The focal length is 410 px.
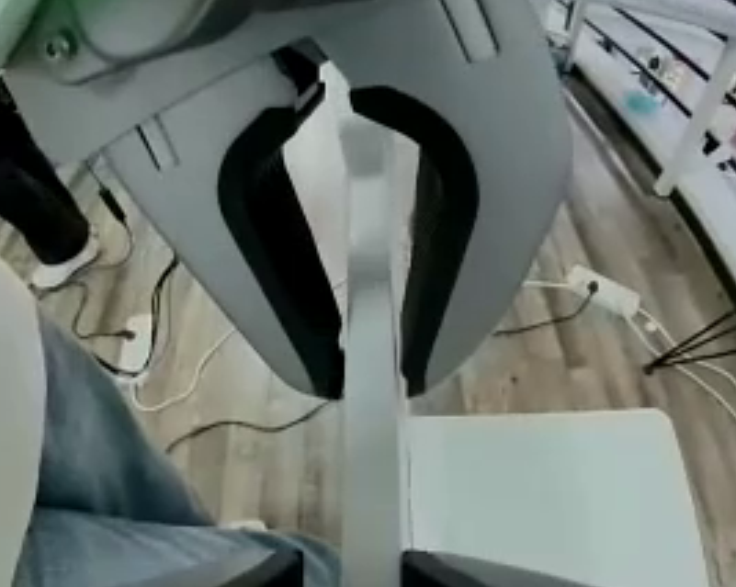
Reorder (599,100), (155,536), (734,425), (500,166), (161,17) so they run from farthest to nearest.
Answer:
(599,100), (734,425), (155,536), (500,166), (161,17)

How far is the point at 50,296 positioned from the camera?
4.001ft

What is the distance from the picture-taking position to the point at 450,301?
112 millimetres

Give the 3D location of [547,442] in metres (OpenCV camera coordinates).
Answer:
(0.255, 0.206, 0.539)

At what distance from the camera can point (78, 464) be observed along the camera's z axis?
0.304 m

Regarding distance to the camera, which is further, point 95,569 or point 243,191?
point 95,569

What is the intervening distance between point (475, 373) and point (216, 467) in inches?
26.70

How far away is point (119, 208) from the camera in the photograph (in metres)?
1.432

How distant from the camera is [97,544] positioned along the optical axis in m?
0.259

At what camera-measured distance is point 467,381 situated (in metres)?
1.018

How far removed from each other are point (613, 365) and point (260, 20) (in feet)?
3.916

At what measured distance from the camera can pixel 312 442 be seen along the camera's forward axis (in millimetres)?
922

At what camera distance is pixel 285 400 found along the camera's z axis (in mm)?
989

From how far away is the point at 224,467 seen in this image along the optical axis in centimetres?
88.4

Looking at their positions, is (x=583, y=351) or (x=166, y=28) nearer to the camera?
(x=166, y=28)

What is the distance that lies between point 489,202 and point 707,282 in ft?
5.152

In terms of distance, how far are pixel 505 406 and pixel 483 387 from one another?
73 millimetres

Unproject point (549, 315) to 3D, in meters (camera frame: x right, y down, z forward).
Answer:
(0.520, 0.056, 1.139)

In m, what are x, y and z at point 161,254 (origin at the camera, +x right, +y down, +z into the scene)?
(-0.691, -0.140, 1.312)

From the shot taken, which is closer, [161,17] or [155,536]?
[161,17]

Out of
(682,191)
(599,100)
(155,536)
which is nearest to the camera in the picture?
(155,536)

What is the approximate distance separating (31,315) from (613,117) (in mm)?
2299

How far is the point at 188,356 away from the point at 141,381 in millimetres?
146
